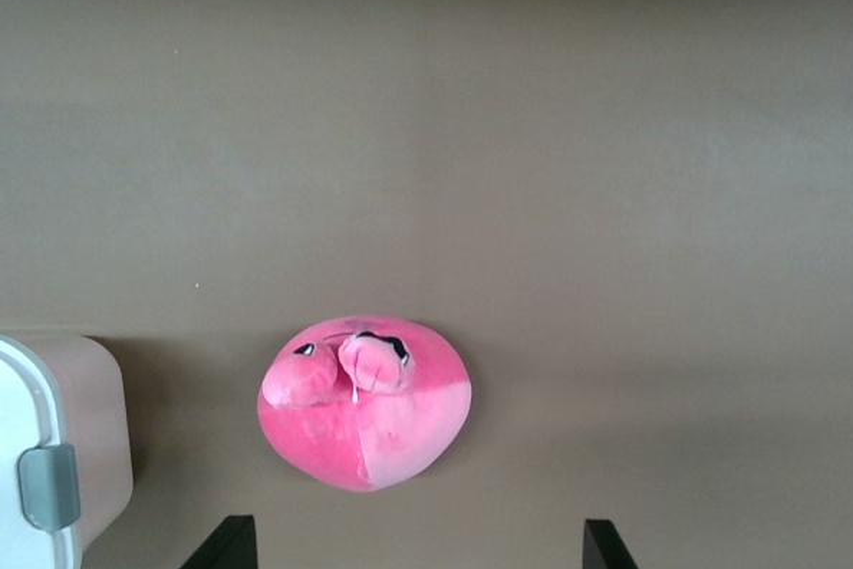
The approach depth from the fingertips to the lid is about 25 cm.
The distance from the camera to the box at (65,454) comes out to 42 cm.
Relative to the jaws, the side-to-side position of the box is 29 cm left.
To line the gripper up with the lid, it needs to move 31 cm left.
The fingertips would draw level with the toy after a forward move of 27 cm.
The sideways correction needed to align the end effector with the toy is 6 cm left.
